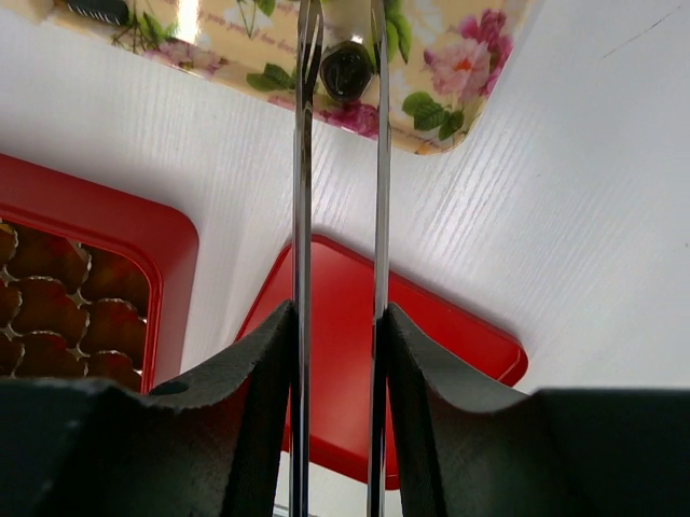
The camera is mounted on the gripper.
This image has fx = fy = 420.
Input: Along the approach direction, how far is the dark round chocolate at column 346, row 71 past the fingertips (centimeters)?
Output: approx. 11.9 cm
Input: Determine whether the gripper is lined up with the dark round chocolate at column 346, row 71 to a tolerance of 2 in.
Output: yes
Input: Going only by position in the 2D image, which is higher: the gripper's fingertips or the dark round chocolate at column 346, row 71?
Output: the dark round chocolate at column 346, row 71
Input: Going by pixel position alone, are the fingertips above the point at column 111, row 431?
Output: yes
